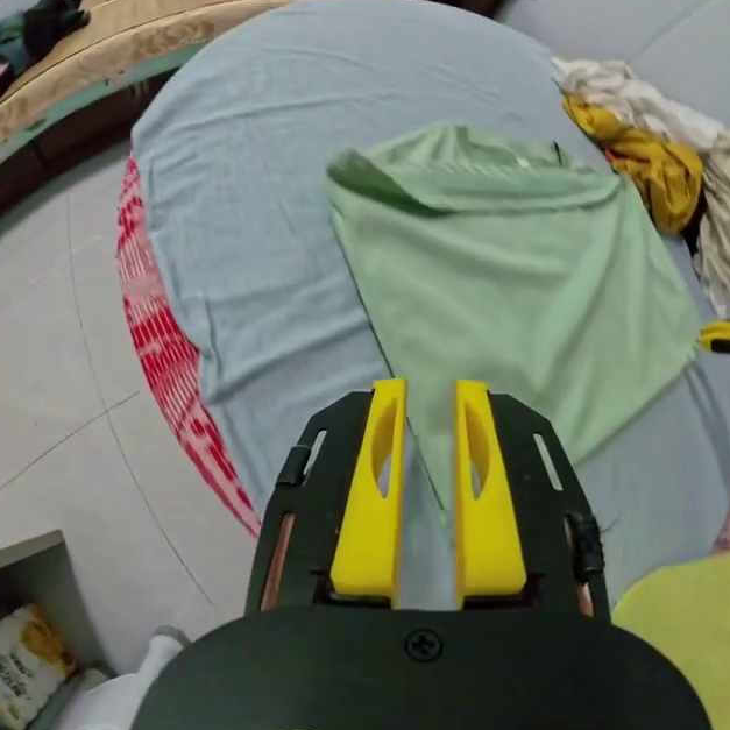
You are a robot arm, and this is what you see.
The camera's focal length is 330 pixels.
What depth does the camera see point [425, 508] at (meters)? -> Somewhere near 0.23 meters.
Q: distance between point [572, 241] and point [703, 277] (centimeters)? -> Around 51 centimeters.
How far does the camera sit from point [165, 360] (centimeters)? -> I'd say 23 centimeters.
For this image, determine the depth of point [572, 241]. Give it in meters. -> Point [572, 241] sits about 0.36 meters away.
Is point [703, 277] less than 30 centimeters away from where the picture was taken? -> No.
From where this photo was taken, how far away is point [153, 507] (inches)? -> It's roughly 8 inches from the lens.
